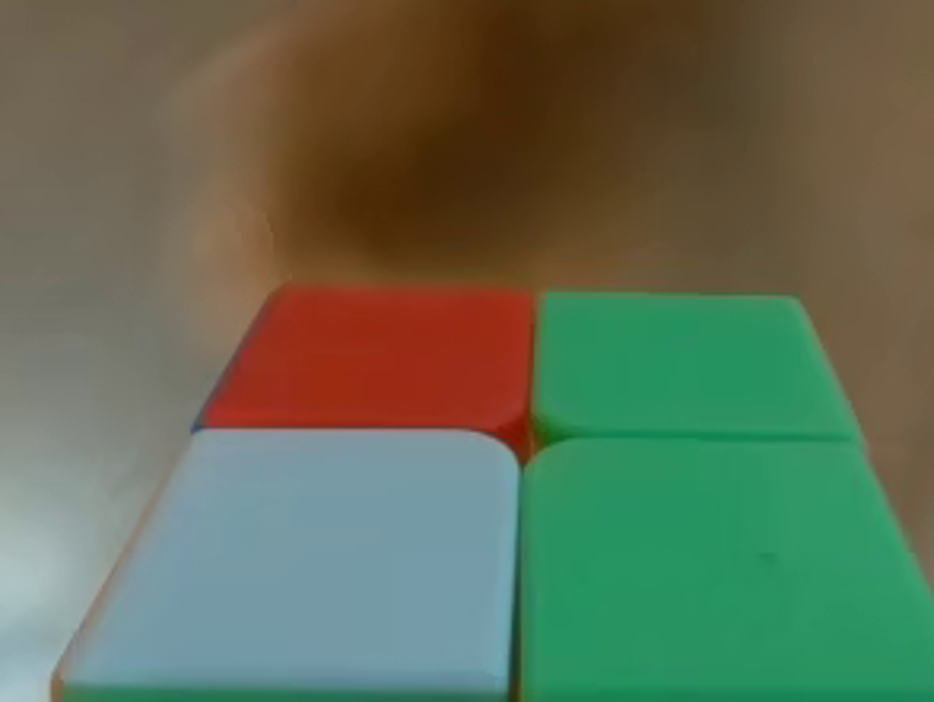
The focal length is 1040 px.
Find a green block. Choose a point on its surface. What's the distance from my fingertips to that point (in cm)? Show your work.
Where the fingertips would meet: at (492, 678), depth ~ 9.5 cm
Green block: at (725, 586), depth ~ 6.1 cm
Ahead = object depth - fingertip depth = 6.1 - 9.5 = -3.4 cm
Right of the fingertips ~ 1.4 cm
Down from the fingertips ~ -1.7 cm
Total distance = sqrt(ahead**2 + right**2 + down**2) = sqrt((-3.4)**2 + 1.4**2 + (-1.7)**2) = 4.1 cm
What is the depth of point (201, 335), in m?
0.256
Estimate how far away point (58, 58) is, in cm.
24.9
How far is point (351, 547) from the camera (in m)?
0.065
